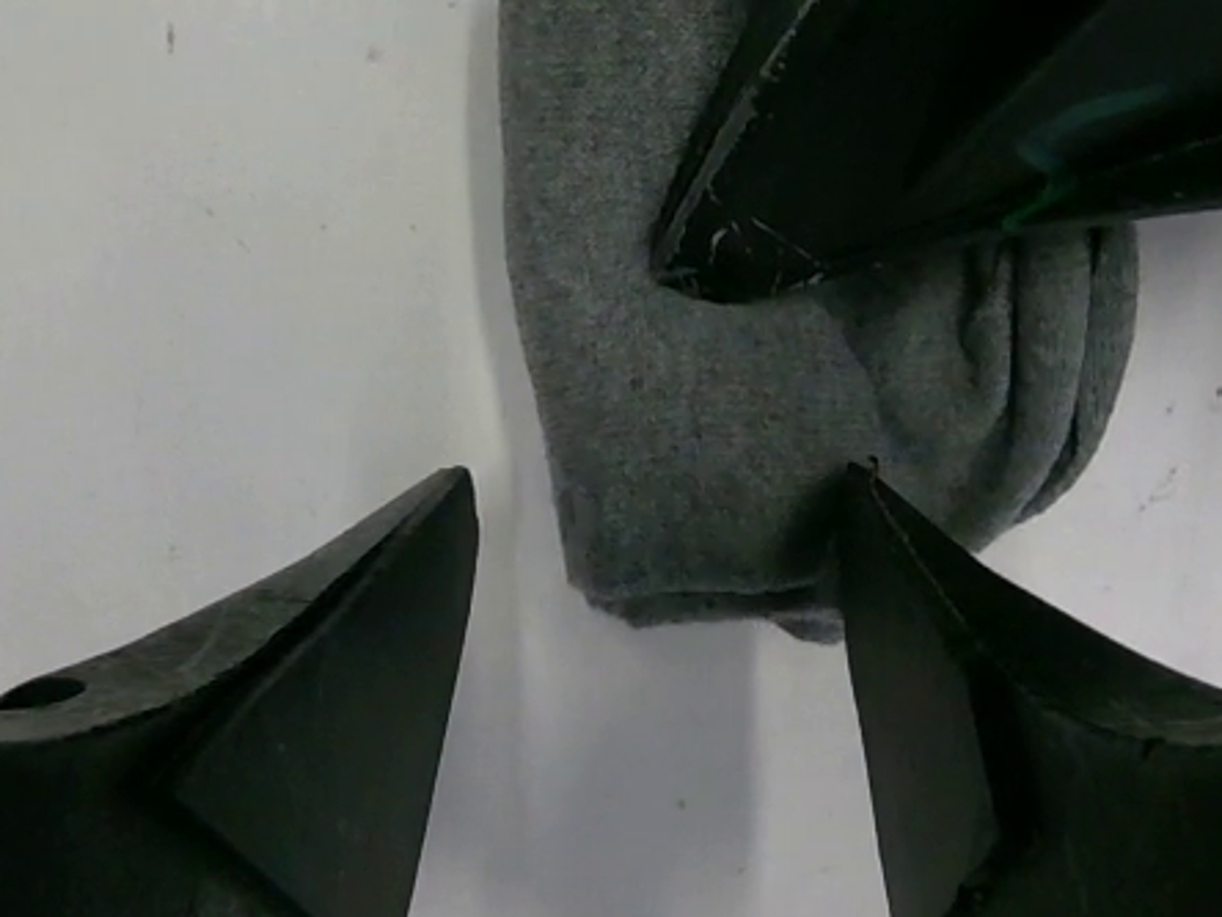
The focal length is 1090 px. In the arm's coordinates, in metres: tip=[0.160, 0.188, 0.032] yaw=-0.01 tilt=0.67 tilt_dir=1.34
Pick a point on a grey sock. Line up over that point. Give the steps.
Grey sock: at (703, 425)
Where the gripper would land: (652, 498)
Error right in the image ≈ 0.007 m
Error up in the image ≈ 0.011 m
Image right, in the arm's axes = (cos(yaw), sin(yaw)) = (cos(-0.01), sin(-0.01)) = (1.000, -0.010)
Image up, in the arm's axes = (-sin(yaw), cos(yaw)) = (0.010, 1.000)
Move = error right · image right + error up · image up = 0.007 · (1.000, -0.010) + 0.011 · (0.010, 1.000) = (0.007, 0.011) m
New position = tip + move = (0.160, 0.188) + (0.007, 0.011) = (0.167, 0.199) m
Length of the move = √(0.007² + 0.011²) = 0.013 m
Lined up already (within 0.02 m)? 0.013 < 0.02, so yes
